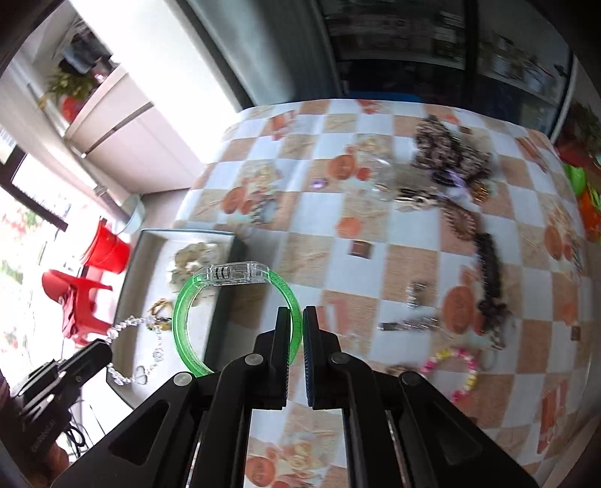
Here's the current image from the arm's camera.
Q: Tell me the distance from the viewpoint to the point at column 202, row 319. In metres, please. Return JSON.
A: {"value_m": 0.284}
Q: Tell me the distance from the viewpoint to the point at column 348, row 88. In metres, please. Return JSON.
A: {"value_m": 0.695}
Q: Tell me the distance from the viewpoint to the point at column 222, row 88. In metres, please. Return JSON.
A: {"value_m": 0.434}
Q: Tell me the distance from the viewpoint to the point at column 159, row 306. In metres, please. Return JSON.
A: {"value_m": 0.310}
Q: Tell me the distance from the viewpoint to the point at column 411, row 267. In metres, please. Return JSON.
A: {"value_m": 0.235}
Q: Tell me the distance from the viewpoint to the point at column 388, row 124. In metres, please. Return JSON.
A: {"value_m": 0.330}
